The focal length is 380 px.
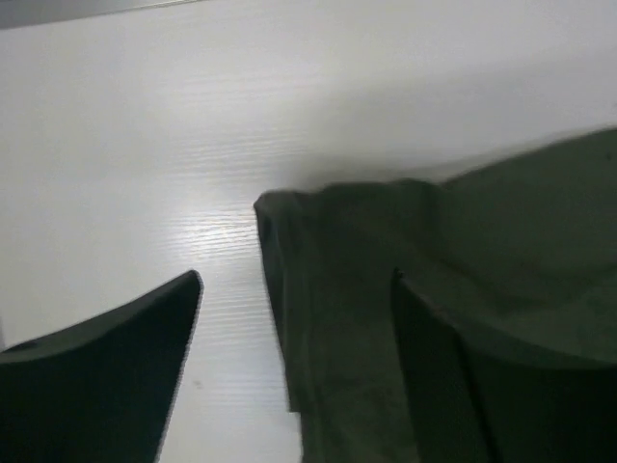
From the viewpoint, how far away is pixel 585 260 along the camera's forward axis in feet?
0.86

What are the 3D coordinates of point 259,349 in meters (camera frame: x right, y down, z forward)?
(-0.038, 0.089, 0.294)

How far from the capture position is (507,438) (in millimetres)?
65

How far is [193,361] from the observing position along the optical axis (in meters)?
0.30

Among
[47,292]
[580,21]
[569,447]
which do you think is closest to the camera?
[569,447]

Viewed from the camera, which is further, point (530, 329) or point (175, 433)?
point (175, 433)

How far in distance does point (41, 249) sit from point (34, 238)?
0.033ft

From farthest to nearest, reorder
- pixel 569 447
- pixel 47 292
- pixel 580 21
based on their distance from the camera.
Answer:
pixel 47 292 > pixel 580 21 > pixel 569 447

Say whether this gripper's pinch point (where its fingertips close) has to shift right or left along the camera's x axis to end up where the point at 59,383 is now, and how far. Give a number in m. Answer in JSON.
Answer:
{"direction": "left", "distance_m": 0.038}

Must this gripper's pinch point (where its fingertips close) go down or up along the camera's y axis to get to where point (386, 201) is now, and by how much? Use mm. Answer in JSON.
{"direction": "up", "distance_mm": 40}

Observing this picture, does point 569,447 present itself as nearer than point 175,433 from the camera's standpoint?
Yes

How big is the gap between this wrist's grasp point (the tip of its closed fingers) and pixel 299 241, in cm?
11.8

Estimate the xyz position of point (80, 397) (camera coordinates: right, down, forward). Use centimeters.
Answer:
(-4.4, 3.1, 7.2)

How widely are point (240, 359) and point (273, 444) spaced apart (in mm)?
76

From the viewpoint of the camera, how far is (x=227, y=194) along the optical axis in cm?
28.0

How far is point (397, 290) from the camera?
13.6cm

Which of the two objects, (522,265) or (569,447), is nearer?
(569,447)

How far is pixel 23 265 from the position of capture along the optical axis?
0.975 feet

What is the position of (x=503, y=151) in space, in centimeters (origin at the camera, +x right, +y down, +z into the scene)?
(13.8, -5.9, 26.6)

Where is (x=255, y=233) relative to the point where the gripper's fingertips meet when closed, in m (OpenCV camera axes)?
(-0.033, -0.018, 0.133)

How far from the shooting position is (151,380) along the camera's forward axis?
0.10 metres

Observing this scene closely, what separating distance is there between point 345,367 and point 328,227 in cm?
10.5

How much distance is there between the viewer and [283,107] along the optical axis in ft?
0.89

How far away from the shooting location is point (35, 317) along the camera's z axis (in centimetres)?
30.2

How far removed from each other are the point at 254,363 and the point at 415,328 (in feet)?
0.69

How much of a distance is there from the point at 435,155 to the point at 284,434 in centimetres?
24.5

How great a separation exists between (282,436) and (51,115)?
306 millimetres
